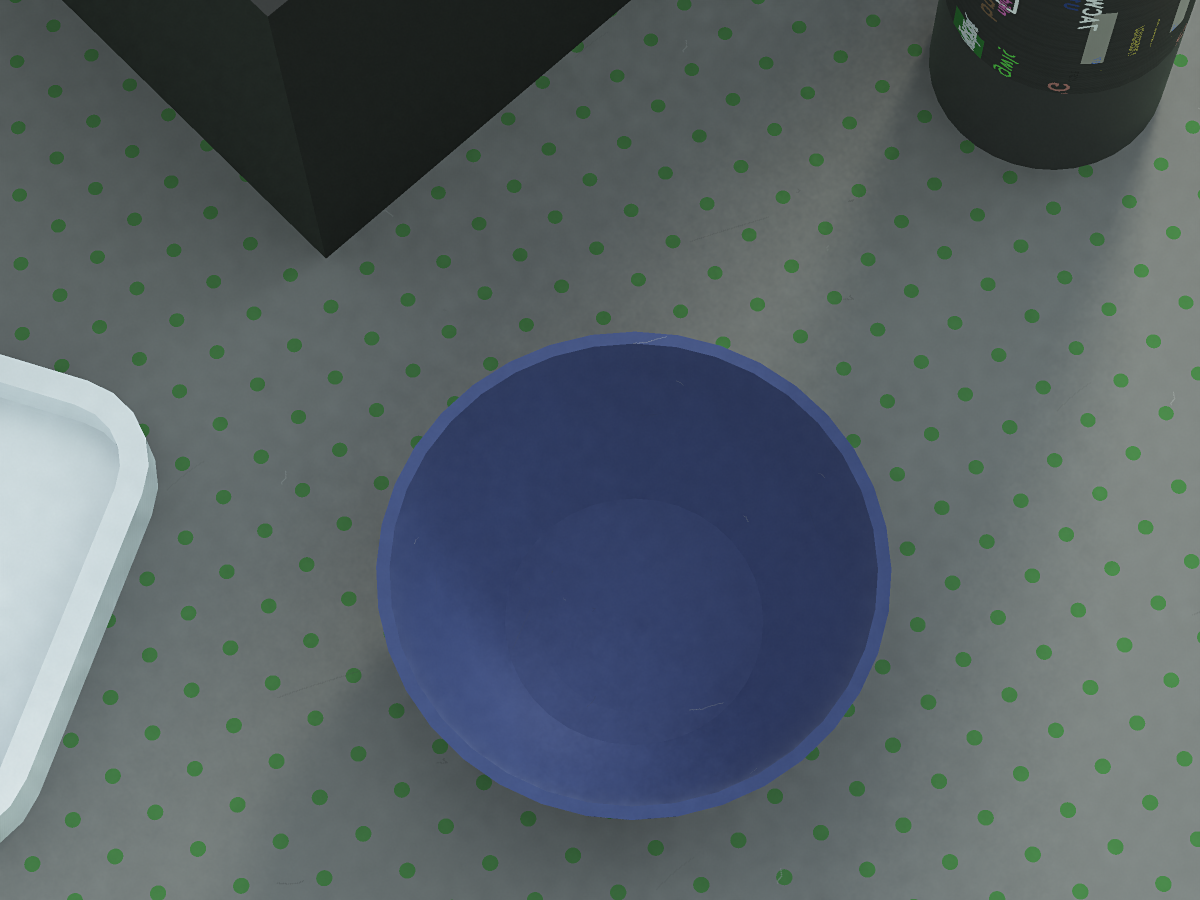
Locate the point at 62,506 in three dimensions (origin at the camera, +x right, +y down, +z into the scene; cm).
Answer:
(-12.9, 1.4, 69.6)

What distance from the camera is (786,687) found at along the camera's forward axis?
0.667m

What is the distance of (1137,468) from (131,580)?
242mm

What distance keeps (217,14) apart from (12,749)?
0.173m

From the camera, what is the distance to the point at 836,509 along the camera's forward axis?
0.666 metres

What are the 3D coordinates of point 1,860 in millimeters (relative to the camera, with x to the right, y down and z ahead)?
(-138, 94, 668)

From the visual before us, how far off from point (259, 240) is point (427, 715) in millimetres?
149

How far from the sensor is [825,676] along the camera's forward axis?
0.657 metres

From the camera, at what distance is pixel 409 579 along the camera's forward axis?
65.9cm

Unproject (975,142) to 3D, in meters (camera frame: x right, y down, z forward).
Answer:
(0.094, -0.077, 0.730)

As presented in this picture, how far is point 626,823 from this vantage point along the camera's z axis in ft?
2.195

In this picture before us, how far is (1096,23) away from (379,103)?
0.546 ft

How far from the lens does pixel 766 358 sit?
711mm

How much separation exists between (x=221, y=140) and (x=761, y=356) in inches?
5.68

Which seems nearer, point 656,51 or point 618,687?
point 618,687

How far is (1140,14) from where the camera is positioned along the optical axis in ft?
2.162

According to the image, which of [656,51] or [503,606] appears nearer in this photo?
[503,606]

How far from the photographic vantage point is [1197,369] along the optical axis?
2.323ft

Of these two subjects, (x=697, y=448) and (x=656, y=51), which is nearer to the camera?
(x=697, y=448)

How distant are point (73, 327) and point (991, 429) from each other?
8.91 inches

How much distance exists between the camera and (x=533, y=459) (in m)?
0.684
